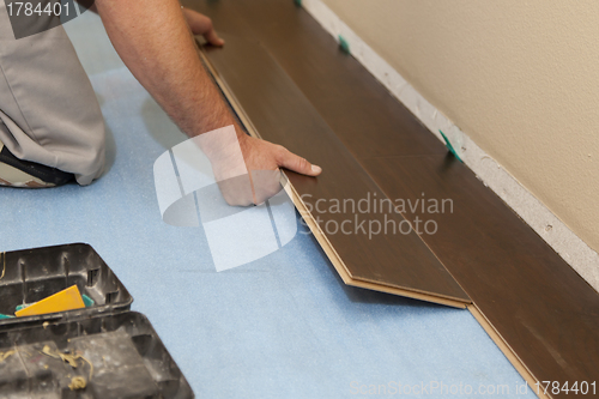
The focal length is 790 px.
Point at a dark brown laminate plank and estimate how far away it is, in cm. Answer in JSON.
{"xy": [336, 177], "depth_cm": 142.1}
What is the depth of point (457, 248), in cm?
135.8
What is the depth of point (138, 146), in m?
1.53
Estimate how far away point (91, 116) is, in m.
1.41
